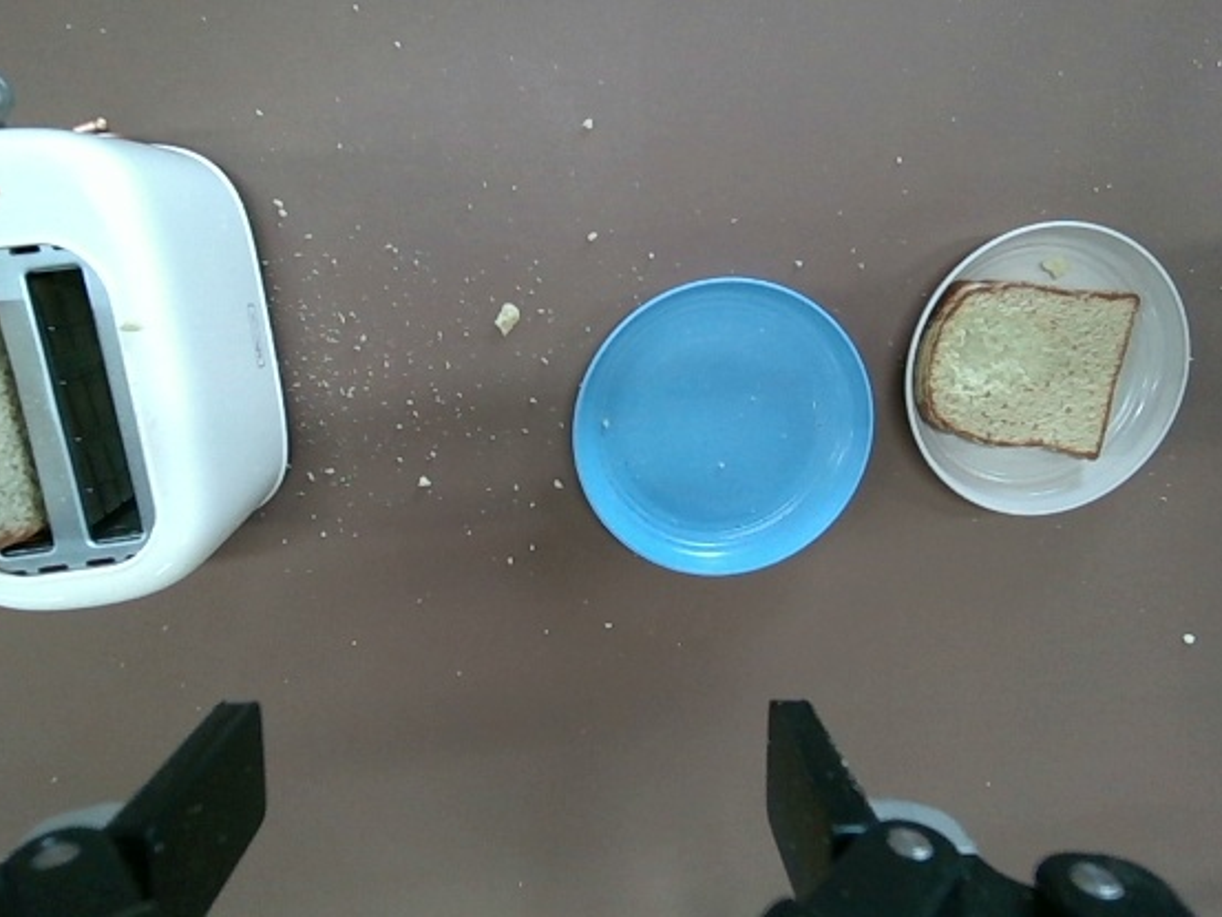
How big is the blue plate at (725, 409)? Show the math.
Real size ≈ 19.7 cm
Edges: (573, 427), (871, 427)
Apparent size = 871 − 573 = 298 px
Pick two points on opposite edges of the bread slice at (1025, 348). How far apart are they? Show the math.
Real size ≈ 10.7 cm
Edges: (1011, 445), (1034, 286)
Apparent size = √((1034 − 1011)² + (445 − 286)²) = 161 px
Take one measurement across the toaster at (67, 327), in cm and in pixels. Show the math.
Real size ≈ 21.4 cm
Edges: (32, 130), (116, 599)
Apparent size = √((116 − 32)² + (599 − 130)²) = 476 px
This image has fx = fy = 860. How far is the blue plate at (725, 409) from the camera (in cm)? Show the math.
Distance = focal length × real size ÷ apparent size = 860 × 19.7 ÷ 298 = 56.9 cm
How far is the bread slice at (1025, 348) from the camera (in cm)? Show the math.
Distance = focal length × real size ÷ apparent size = 860 × 10.7 ÷ 161 = 57.2 cm
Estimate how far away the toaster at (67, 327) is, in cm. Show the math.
Distance = focal length × real size ÷ apparent size = 860 × 21.4 ÷ 476 = 38.7 cm
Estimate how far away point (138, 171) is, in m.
0.390
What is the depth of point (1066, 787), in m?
0.652
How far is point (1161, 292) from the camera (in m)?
0.565
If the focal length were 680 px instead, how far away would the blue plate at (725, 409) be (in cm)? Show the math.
Distance = focal length × real size ÷ apparent size = 680 × 19.7 ÷ 298 = 45.0 cm
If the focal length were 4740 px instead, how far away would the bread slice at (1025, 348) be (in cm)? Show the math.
Distance = focal length × real size ÷ apparent size = 4740 × 10.7 ÷ 161 = 315.0 cm
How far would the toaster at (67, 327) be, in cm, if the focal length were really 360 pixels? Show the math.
Distance = focal length × real size ÷ apparent size = 360 × 21.4 ÷ 476 = 16.2 cm
